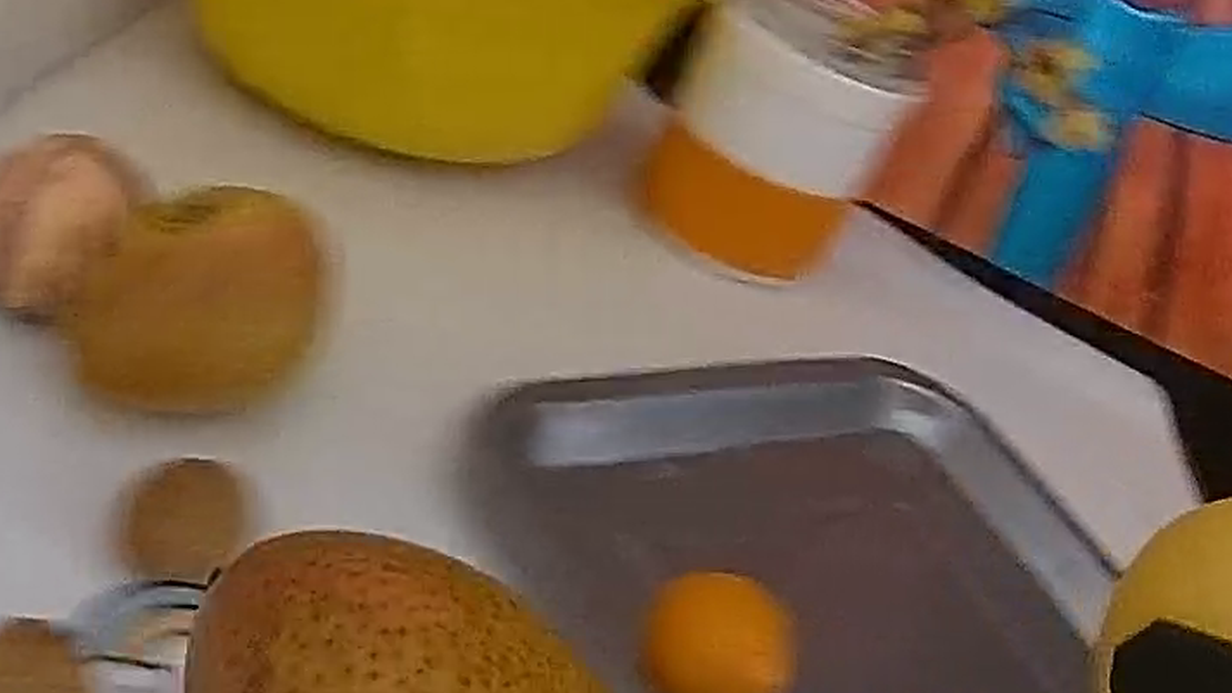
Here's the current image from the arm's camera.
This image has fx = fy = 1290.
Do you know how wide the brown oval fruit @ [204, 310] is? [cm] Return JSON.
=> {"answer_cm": 5.8}
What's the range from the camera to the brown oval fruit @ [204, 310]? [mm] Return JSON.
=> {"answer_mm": 281}
